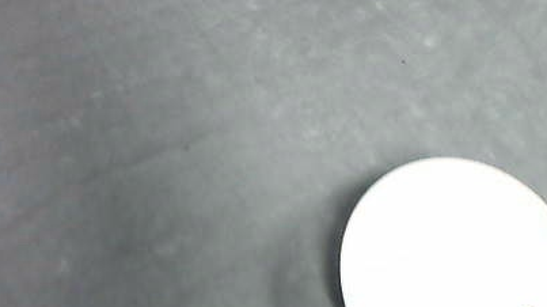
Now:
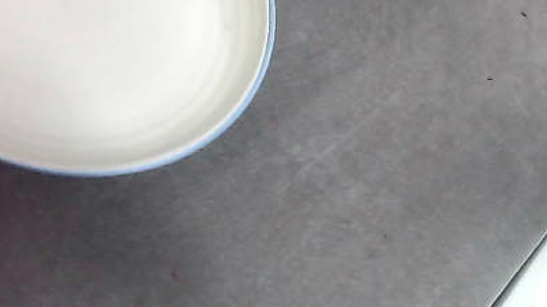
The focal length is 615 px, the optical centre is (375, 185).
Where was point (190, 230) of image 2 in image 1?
out of view
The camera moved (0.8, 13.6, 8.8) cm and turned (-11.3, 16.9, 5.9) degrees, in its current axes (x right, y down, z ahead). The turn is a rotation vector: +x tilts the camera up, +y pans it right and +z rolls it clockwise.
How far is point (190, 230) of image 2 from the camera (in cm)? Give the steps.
Match in image 1: out of view, so can't triangulate
Depth ≈ 33.5 cm
